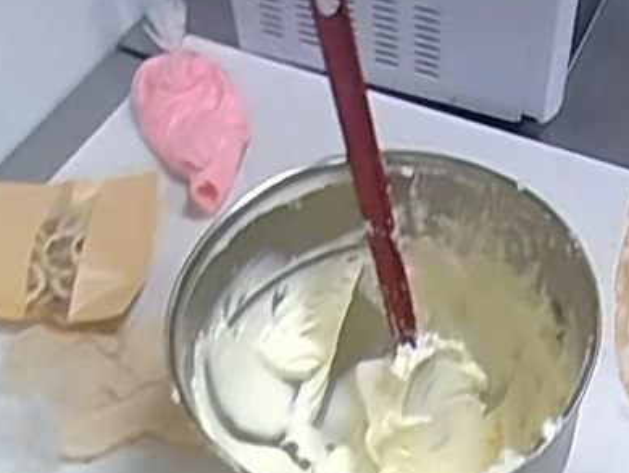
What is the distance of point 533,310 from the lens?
1.993 ft

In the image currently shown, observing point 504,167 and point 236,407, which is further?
point 504,167

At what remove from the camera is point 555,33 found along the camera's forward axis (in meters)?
0.824

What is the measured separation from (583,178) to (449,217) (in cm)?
31.0

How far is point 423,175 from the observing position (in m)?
0.588

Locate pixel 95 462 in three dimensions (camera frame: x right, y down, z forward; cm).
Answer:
(-15.9, 16.4, 70.0)

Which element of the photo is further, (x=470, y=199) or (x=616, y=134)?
(x=616, y=134)

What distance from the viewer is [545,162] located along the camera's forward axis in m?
0.878

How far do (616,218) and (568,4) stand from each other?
0.207 metres

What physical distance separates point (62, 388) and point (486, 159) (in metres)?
0.435

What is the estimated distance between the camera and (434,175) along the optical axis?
0.588 m

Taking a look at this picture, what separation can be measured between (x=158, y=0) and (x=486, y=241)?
484 mm

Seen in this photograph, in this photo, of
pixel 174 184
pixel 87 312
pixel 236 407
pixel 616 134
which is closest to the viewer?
pixel 236 407

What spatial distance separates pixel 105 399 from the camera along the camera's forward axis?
28.61 inches

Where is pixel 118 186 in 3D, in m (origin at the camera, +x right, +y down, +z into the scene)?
(-0.168, -0.043, 0.839)

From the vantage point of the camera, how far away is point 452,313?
2.196 ft

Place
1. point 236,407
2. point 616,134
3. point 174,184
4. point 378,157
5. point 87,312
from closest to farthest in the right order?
point 378,157 → point 236,407 → point 87,312 → point 174,184 → point 616,134

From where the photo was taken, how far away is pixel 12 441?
0.674 meters

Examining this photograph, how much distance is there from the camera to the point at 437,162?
581 mm

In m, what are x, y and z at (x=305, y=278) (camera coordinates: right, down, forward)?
(-0.006, 0.028, 0.653)

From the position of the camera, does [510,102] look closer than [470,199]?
No

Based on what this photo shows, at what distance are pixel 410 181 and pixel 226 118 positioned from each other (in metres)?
0.337

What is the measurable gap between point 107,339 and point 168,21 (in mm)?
339
